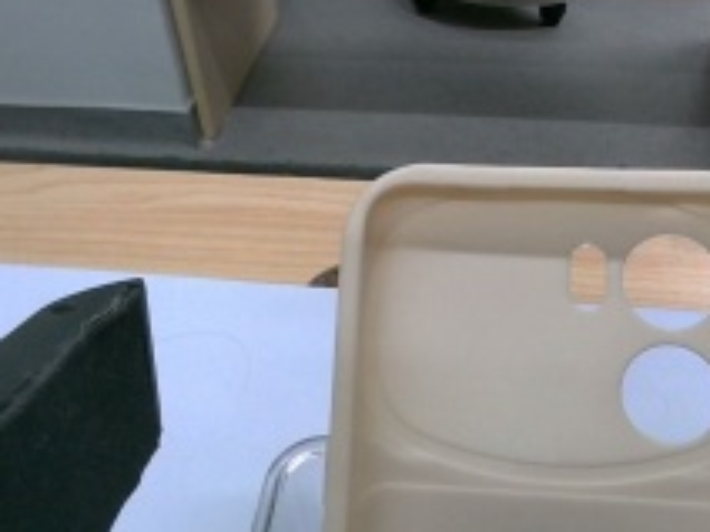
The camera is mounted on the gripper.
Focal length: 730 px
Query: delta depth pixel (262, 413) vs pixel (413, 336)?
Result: Looks like 3.9 in.
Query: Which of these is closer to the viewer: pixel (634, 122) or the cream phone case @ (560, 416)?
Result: I'd say the cream phone case @ (560, 416).
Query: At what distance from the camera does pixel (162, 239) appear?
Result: About 13.3 in.
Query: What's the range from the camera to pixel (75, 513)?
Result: 2.8 in, roughly.
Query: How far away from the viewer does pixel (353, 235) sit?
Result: Somewhere near 5.4 in.
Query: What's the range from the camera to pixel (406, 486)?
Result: That's 5.2 in.
